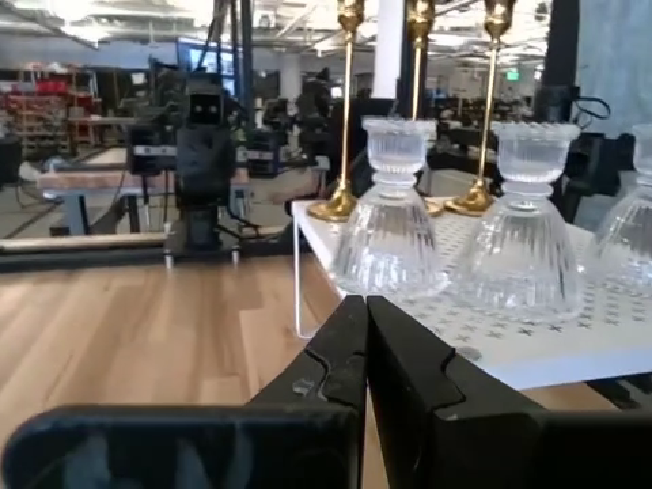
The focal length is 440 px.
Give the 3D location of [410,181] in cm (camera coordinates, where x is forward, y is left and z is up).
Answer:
(24.6, -4.7, 3.5)

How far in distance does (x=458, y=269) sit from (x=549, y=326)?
0.056m

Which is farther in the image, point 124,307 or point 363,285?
point 124,307

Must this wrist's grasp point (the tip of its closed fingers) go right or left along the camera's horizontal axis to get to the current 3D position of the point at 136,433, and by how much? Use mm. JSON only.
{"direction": "left", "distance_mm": 26}

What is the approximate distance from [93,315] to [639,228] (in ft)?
1.849

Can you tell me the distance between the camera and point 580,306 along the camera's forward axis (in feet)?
0.724

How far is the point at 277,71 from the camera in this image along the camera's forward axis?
3.232m

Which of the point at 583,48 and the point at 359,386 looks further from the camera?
the point at 583,48

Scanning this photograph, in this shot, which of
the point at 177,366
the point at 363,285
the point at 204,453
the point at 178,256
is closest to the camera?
the point at 204,453

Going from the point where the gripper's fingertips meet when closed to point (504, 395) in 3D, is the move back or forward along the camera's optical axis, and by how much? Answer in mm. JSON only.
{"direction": "back", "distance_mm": 49}

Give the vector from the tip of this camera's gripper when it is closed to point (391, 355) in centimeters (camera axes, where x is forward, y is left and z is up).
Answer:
(-3.2, -0.1, 0.0)

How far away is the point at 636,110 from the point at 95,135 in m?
4.006

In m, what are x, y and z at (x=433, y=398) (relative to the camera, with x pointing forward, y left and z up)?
(0.061, -0.015, -0.021)

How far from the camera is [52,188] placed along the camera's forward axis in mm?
1699

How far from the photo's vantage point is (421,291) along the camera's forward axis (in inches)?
9.39

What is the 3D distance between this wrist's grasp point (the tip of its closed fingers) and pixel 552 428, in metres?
0.075

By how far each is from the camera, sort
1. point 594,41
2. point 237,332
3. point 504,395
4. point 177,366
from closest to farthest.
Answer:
1. point 504,395
2. point 177,366
3. point 237,332
4. point 594,41

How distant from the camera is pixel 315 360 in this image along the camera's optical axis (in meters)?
0.072

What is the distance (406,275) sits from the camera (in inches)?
9.38

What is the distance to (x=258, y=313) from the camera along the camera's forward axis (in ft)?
1.811

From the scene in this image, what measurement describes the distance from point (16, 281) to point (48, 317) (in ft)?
0.526

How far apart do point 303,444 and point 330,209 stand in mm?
359

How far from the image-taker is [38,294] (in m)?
0.606

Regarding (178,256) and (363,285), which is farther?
(178,256)

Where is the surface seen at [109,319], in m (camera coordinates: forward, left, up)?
(0.537, 0.265, -0.092)

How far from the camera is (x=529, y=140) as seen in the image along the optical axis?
0.212m

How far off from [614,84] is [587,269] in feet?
7.367
